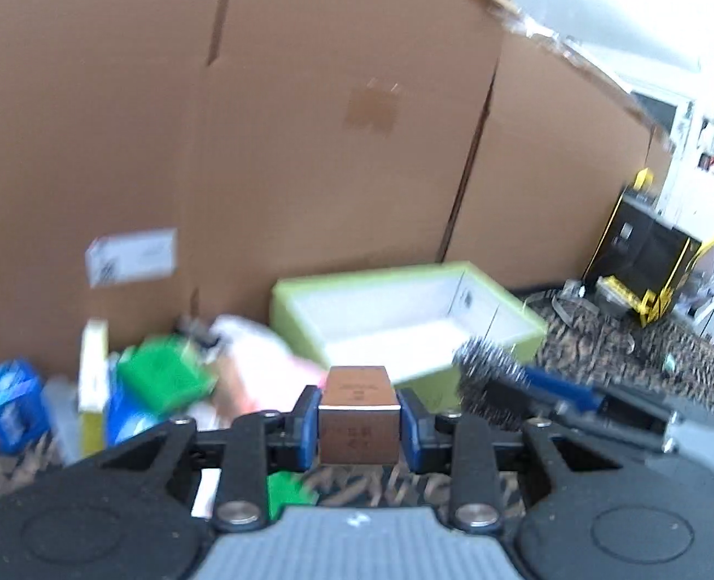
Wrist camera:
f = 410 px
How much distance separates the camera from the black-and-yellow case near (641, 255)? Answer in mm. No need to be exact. 756 mm.
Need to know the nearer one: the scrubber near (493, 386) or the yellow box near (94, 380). The scrubber.
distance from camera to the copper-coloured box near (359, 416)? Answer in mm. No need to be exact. 119 mm.
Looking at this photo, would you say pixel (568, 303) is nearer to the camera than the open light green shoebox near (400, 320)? Nope.
